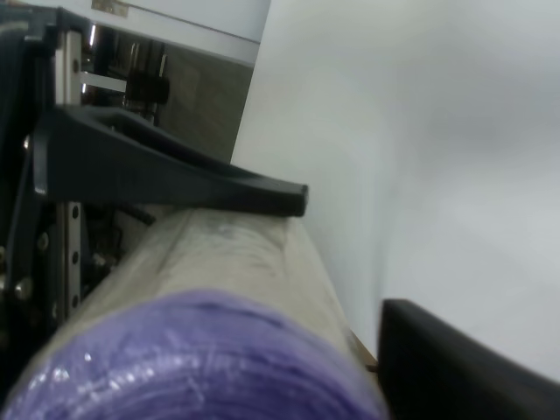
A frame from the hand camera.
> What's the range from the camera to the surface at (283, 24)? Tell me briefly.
The distance from the camera to the surface at (283, 24) is 68.9 cm.
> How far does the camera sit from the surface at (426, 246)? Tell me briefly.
The surface at (426, 246) is at a depth of 40.2 cm.
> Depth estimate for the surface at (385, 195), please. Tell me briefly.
The distance between the lens and the surface at (385, 195) is 45.2 cm.
